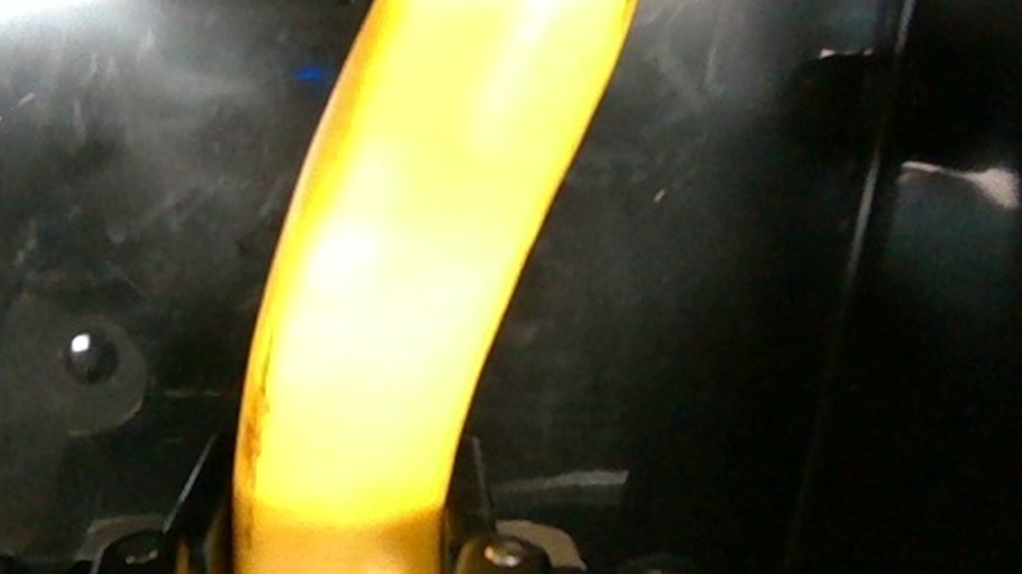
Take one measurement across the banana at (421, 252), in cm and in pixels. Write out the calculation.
Physical size ≈ 3.4 cm
Edge pixels: (289, 211), (514, 282)
Size in the image = √((514 - 289)² + (282 - 211)²) = 236 px
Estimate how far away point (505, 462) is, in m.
0.179
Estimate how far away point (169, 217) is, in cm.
16.7
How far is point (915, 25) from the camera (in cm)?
16.7
